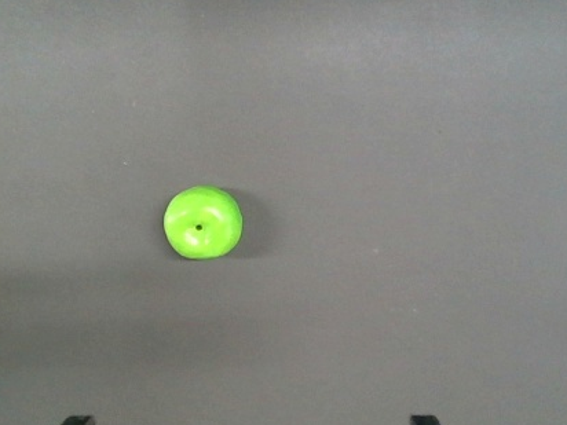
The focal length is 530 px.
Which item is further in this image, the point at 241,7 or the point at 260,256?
the point at 260,256

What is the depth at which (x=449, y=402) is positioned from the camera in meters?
0.640

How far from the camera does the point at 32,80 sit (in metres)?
0.560

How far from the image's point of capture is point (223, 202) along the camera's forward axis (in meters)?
0.531

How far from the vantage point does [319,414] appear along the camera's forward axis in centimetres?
64.1

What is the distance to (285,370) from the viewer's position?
2.062 ft

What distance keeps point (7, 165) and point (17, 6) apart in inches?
6.45

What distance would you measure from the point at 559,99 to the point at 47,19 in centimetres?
53.8

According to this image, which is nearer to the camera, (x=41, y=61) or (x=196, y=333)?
(x=41, y=61)

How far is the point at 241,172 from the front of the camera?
582mm

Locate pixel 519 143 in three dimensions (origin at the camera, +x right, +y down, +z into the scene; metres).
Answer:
(0.254, -0.074, 0.581)

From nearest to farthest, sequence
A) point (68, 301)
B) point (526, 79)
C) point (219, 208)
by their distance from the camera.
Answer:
point (219, 208) → point (526, 79) → point (68, 301)

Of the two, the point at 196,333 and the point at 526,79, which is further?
the point at 196,333

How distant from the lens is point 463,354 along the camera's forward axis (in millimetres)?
628

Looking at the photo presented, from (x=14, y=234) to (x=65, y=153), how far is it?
0.112 m

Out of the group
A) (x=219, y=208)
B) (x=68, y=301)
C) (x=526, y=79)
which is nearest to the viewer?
(x=219, y=208)

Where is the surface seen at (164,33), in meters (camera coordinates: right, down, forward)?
(-0.122, -0.182, 0.553)

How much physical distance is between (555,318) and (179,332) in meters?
0.443

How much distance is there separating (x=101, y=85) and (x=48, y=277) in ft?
0.735

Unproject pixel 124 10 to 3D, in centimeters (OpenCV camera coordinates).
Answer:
(-16.1, -20.4, 54.8)

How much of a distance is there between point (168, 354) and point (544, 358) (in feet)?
1.478

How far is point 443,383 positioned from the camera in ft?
2.082

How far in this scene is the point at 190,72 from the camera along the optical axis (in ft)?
1.841
